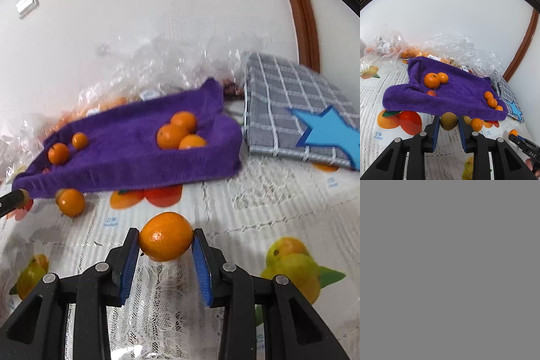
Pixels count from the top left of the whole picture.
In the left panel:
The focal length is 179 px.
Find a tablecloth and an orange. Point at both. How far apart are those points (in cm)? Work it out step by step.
Tablecloth: pixel (263, 200), depth ≈ 14.9 cm
Orange: pixel (166, 240), depth ≈ 10.1 cm
Difference in the image plane ≈ 9.3 cm
Depth difference = 14.9 - 10.1 = 4.8 cm
Total distance = sqrt(difference in the image plane^2 + depth difference^2) = sqrt(9.3^2 + 4.8^2) = 10.5 cm
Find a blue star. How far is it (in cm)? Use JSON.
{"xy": [307, 118], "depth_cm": 18.7}
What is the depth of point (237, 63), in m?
0.25
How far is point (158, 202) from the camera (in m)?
0.18
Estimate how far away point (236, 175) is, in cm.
17.7
